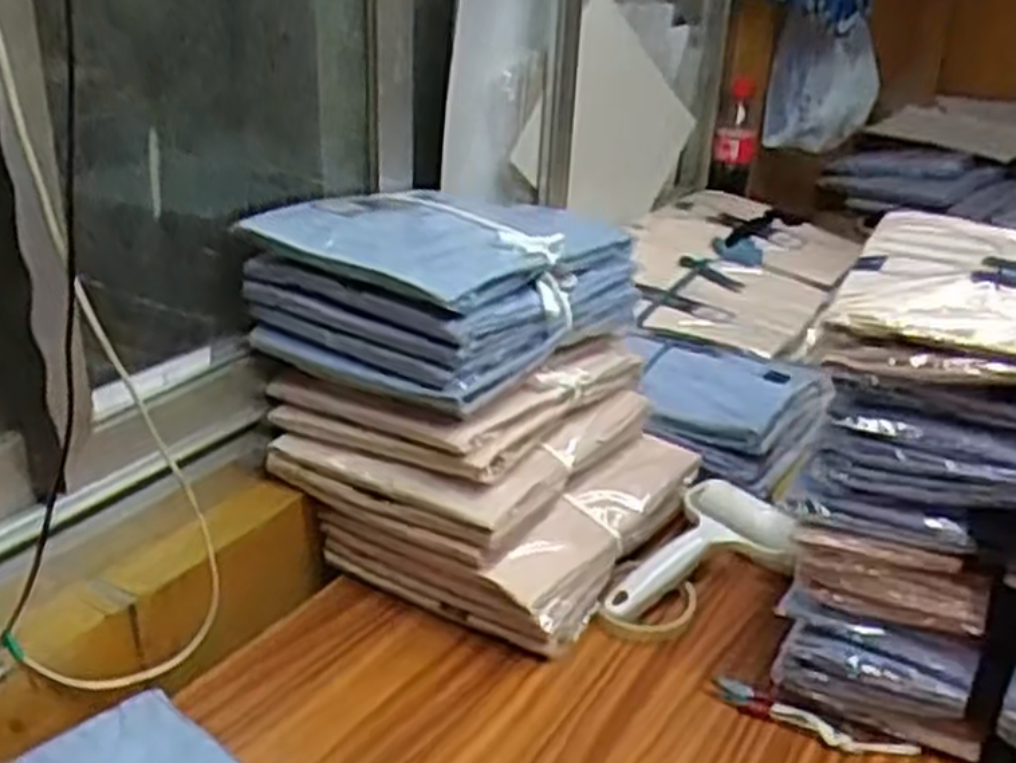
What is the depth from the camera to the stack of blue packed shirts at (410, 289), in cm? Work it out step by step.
Edges: (243, 264), (633, 319)
Physical span parallel to the image plane ≈ 31.4 cm
Apparent span = sqrt((633 - 243)^2 + (319 - 264)^2) = 394 px
Focal length ≈ 1060 px
Depth = focal length * physical span / apparent span = 1060 * 31.4 / 394 = 84.5 cm
